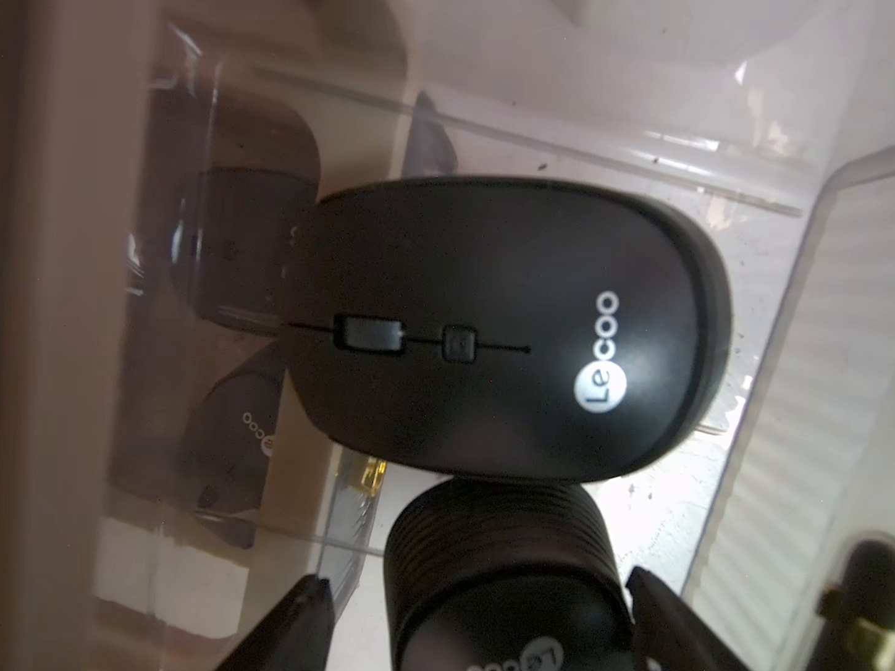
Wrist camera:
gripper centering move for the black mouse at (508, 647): right: 0.3 inches, then down: 0.1 inches
